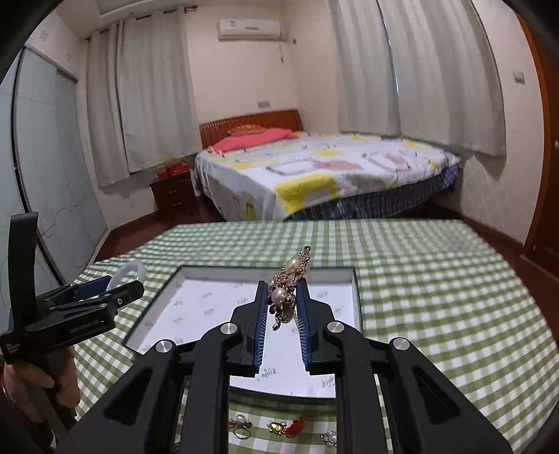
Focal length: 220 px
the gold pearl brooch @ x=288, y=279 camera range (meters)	0.13
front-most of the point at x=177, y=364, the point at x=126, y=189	point at x=177, y=364
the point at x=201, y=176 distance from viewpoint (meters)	2.01
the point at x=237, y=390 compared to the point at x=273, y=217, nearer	point at x=237, y=390
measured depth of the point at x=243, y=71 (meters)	2.15
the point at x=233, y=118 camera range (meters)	2.31
